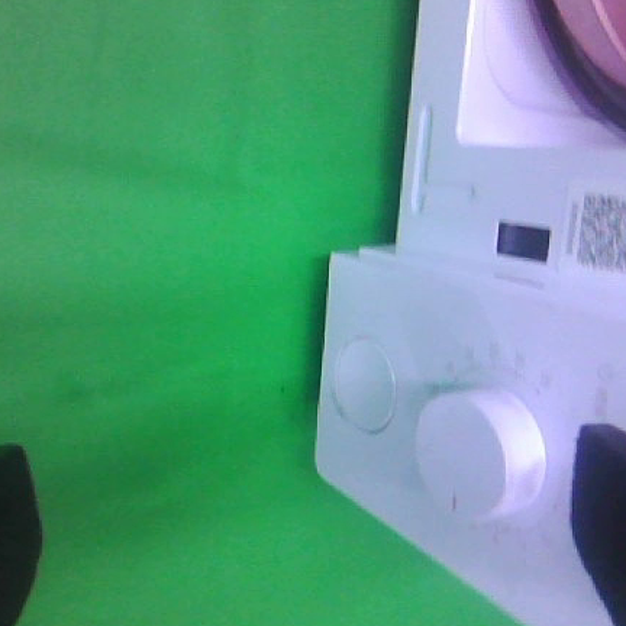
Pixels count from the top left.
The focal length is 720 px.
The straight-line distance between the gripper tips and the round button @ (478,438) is 99 mm.
